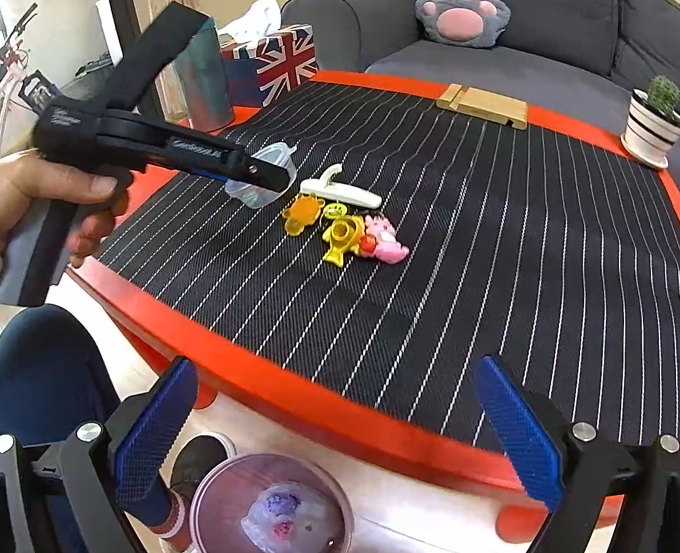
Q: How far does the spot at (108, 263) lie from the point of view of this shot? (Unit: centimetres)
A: 27.8
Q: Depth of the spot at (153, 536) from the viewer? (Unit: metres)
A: 0.474
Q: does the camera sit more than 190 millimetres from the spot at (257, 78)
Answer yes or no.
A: yes
